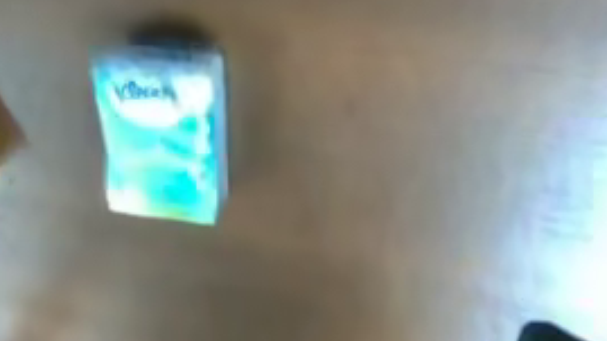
range to the spot at 19,208	378 millimeters.
viewer distance to the spot at 41,129	348 millimeters.
Distance (the spot at 68,145, the spot at 41,129)	16 millimeters.
the spot at 3,107 depth from viewpoint	345 millimeters.
est. distance the spot at 3,107 to the spot at 145,181	91 millimeters.
